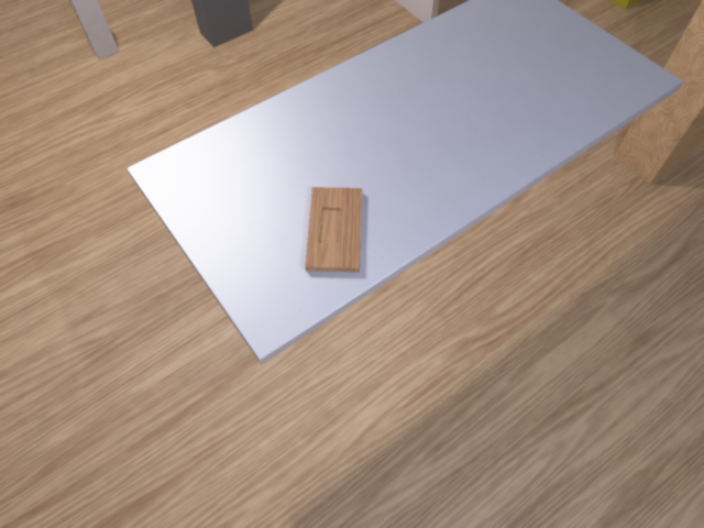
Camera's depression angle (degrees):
58
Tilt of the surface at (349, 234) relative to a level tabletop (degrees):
0
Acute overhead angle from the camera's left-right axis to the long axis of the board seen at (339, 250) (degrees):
88
